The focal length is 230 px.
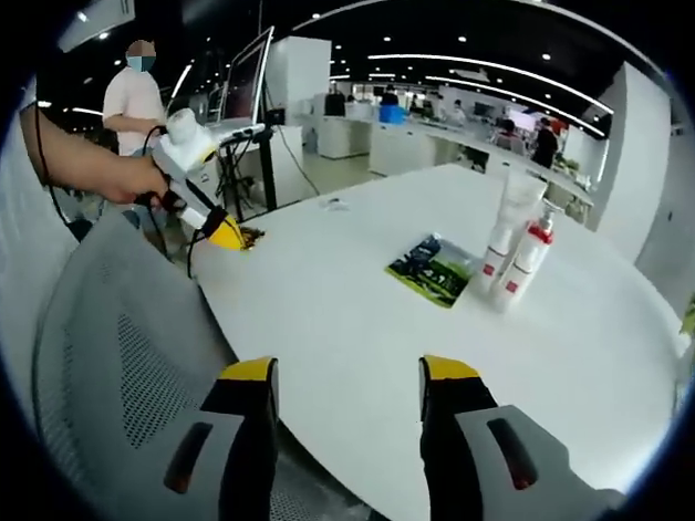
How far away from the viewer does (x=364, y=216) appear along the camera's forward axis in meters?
0.489

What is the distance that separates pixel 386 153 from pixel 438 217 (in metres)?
2.662

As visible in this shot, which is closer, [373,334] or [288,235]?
[373,334]

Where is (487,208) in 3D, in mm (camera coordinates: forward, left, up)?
(583, -407, 150)

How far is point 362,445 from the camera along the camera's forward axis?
16.0 centimetres

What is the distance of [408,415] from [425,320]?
0.415 ft

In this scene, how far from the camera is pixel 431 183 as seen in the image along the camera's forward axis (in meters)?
0.709

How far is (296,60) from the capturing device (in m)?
3.129

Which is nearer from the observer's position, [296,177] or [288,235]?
[288,235]

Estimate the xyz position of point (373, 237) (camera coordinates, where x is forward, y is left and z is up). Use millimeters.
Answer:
(423, -47, 42)

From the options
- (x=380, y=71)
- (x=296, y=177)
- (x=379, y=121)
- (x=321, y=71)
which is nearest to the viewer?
(x=296, y=177)

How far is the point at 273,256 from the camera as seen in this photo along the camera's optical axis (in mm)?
367

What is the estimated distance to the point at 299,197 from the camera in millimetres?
2220

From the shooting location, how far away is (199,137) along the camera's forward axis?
206 millimetres

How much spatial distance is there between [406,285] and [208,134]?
0.335 m

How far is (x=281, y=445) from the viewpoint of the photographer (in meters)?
0.156

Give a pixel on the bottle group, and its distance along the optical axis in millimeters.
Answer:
[517, 258], 240 millimeters

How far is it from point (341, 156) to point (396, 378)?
3.911m
